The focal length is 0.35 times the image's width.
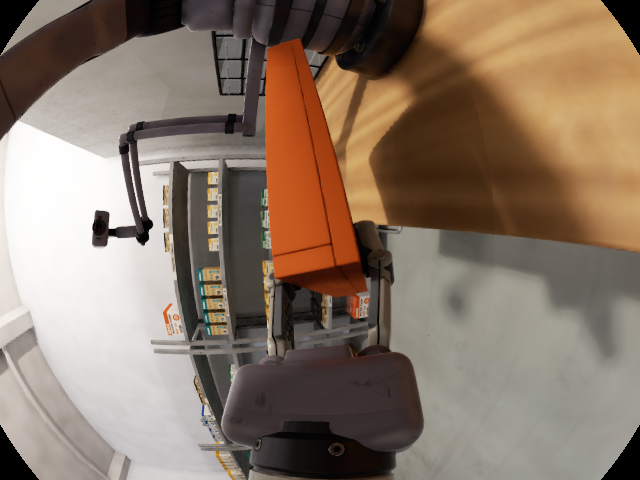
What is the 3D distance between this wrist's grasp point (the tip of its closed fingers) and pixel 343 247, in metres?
0.047

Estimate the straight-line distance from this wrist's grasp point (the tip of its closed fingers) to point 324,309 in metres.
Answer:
1.571

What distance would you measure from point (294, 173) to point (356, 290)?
0.411 ft

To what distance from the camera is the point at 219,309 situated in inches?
55.87

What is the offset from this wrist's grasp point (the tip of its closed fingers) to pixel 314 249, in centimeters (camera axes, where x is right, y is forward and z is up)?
(-0.8, -4.5, 0.4)

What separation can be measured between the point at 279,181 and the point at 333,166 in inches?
1.00

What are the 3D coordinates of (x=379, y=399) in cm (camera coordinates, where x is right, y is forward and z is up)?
(1.4, 4.1, -3.7)

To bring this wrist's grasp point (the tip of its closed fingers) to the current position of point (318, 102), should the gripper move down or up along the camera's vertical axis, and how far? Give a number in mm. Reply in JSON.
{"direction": "up", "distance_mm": 86}

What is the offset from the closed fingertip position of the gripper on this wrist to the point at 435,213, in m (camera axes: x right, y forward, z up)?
(0.114, 0.079, 0.035)

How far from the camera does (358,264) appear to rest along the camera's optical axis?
0.274 feet

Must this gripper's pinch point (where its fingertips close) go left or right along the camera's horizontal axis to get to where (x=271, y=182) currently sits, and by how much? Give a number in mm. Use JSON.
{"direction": "left", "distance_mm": 28}

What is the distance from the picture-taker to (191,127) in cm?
30.3

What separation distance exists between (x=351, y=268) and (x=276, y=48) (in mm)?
210

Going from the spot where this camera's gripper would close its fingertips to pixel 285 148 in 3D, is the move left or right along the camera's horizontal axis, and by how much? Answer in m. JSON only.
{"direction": "left", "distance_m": 0.023}

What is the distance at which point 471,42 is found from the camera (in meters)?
0.115

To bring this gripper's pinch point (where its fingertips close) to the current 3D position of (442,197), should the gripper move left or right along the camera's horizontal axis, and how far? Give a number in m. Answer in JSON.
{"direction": "right", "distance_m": 0.117}

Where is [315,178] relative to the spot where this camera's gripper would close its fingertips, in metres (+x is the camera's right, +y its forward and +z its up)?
(-0.008, -0.035, 0.034)

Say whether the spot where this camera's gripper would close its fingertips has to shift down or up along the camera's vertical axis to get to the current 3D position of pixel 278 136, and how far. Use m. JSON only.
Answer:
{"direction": "up", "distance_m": 0.062}

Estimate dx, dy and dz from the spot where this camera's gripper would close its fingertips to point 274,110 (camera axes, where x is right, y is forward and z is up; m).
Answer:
(-0.033, -0.013, 0.085)

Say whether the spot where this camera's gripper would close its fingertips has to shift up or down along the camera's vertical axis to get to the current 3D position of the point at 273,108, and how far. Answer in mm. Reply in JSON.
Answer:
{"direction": "up", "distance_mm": 87}
